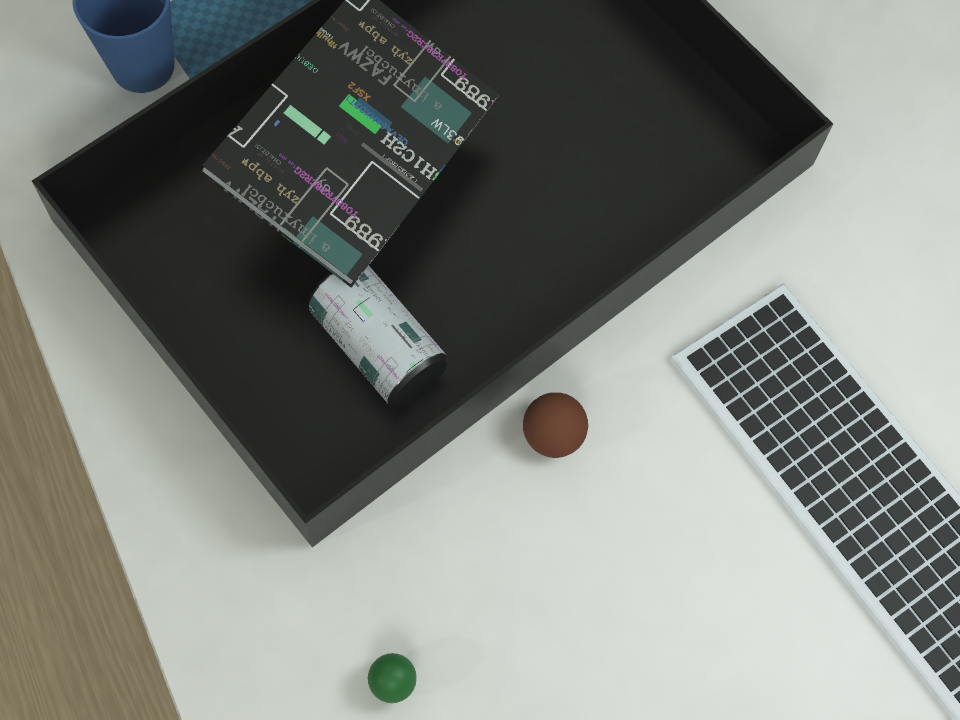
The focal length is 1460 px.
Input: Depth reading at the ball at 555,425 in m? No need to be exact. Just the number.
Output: 1.2
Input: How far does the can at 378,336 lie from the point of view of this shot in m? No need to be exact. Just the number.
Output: 1.2
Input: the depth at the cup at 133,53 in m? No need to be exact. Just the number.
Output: 1.3
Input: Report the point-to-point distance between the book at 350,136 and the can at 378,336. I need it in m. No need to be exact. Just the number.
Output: 0.2
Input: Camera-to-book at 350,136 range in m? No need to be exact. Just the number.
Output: 1.3
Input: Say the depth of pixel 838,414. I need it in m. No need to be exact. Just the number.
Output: 1.3
